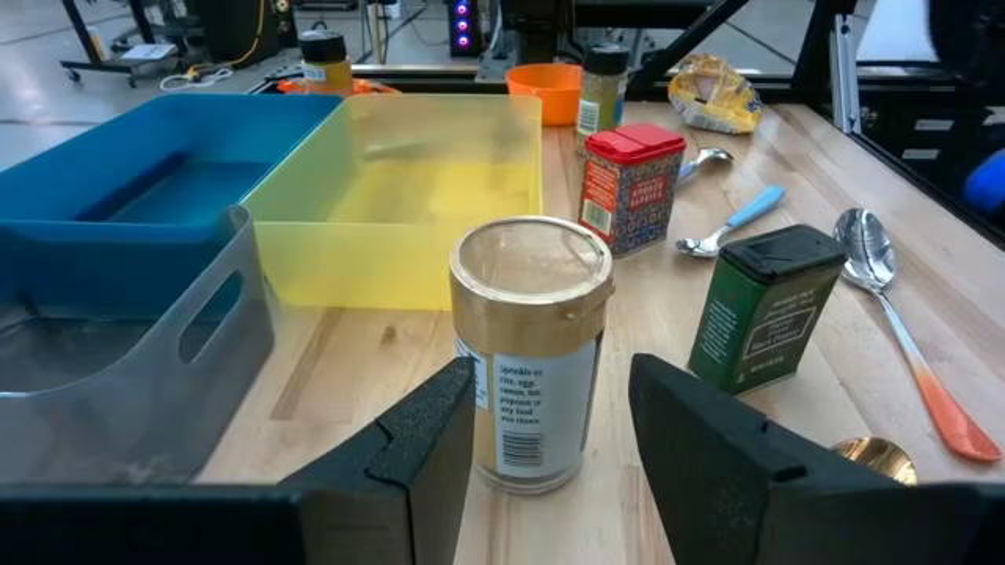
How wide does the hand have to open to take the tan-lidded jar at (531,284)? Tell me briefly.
Maybe 49 millimetres.
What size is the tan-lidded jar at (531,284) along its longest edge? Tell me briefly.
close to 122 millimetres
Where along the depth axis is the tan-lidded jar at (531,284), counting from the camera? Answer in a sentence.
I'd say 172 millimetres.
